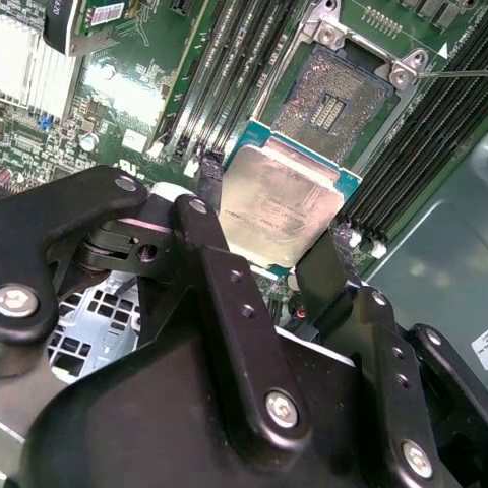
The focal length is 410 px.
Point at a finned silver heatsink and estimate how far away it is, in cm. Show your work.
Pixel: (33, 76)
Endpoints: (18, 106), (39, 31)
Size in pixels = sqrt((39 - 18)^2 + (106 - 31)^2) = 78 px
Actual size: about 4.4 cm
Distance from the camera = focal length * actual size / size in pixels = 410 * 4.4 / 78 = 23.1 cm
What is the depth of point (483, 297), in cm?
19.7
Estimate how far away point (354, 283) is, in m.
0.126
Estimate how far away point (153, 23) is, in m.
0.210
